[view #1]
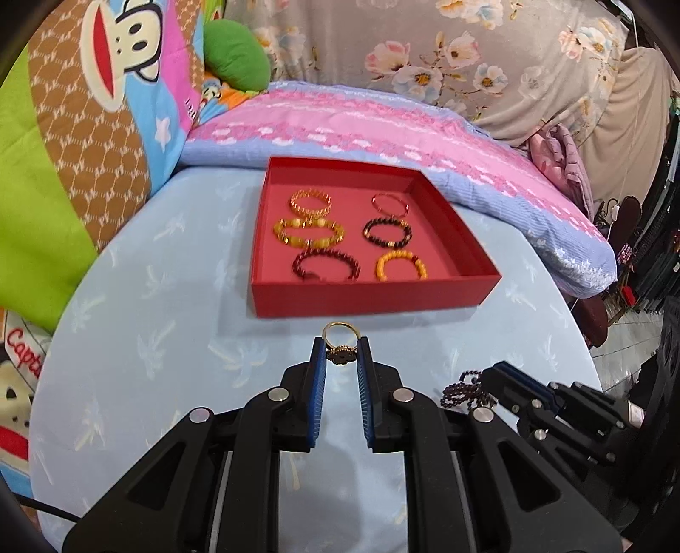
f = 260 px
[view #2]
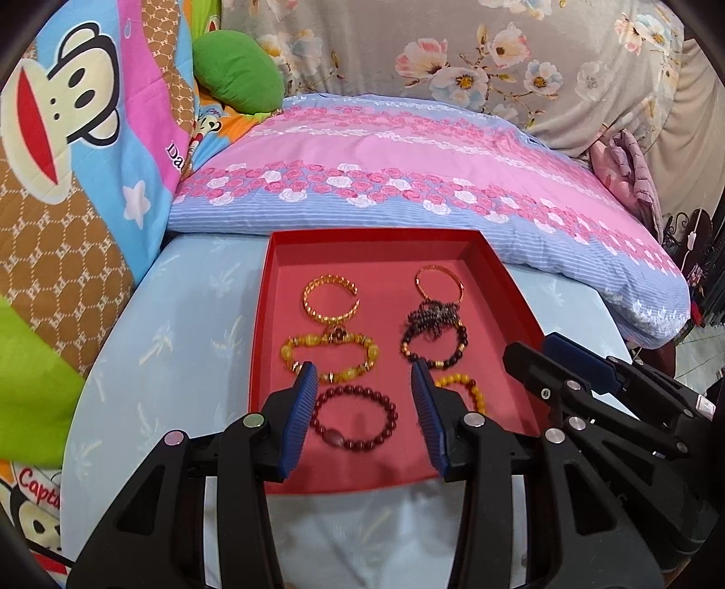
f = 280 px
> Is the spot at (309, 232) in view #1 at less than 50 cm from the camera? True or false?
True
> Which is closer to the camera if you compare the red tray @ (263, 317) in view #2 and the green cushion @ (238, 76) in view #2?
red tray
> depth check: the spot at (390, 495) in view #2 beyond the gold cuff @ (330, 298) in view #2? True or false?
False
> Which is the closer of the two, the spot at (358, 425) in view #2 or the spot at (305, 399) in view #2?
spot at (305, 399) in view #2
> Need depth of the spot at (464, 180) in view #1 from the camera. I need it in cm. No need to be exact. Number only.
43
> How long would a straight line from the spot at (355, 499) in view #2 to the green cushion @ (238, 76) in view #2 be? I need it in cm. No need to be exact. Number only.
85
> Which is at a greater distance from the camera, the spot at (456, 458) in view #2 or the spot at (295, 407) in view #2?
spot at (295, 407) in view #2
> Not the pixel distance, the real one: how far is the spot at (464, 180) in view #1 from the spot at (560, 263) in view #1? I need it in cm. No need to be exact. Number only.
33
